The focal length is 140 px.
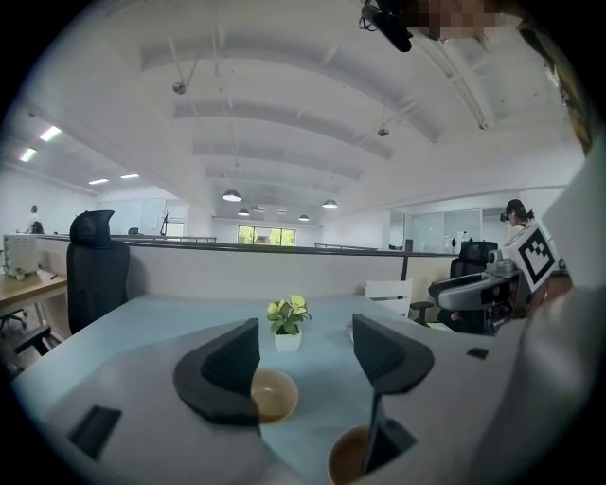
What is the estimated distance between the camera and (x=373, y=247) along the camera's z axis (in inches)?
166.34

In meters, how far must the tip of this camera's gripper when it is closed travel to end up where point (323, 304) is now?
0.60

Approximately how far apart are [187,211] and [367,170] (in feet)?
20.01

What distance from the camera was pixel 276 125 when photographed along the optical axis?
9.002 feet

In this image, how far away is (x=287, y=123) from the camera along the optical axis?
8.478 feet

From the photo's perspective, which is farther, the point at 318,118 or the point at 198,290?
the point at 318,118

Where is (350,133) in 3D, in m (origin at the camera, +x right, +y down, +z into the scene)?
(1.096, -2.708, 2.865)

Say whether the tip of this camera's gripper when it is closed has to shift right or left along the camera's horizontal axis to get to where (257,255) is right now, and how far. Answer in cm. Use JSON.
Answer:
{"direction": "left", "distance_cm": 23.3}

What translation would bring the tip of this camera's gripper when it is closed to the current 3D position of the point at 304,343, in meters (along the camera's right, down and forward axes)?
(-0.012, 0.238, 0.260)

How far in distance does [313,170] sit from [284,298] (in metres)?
4.54

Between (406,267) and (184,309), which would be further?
(406,267)

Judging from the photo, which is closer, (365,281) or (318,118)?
(365,281)

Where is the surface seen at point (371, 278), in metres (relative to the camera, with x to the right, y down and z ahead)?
(0.428, 0.225, 0.864)

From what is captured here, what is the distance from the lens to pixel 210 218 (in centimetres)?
523.2

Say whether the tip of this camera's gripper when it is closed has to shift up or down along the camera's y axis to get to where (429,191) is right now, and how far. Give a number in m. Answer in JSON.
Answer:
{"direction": "up", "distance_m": 1.227}

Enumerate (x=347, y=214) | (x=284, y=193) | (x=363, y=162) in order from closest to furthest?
(x=363, y=162) → (x=347, y=214) → (x=284, y=193)

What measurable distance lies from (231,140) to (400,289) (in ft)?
15.15

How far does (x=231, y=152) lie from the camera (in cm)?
346.3

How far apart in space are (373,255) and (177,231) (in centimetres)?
557.8

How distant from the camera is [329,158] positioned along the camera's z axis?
3.81 metres

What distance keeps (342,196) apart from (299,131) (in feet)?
10.00

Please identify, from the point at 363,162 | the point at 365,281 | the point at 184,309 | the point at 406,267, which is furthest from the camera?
the point at 363,162

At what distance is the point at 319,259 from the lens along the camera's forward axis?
2.429ft

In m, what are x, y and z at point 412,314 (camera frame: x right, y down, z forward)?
(0.876, 0.574, 0.943)

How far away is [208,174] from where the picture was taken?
13.853 ft

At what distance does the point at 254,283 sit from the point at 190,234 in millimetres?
5246

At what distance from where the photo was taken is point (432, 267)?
3.652 ft
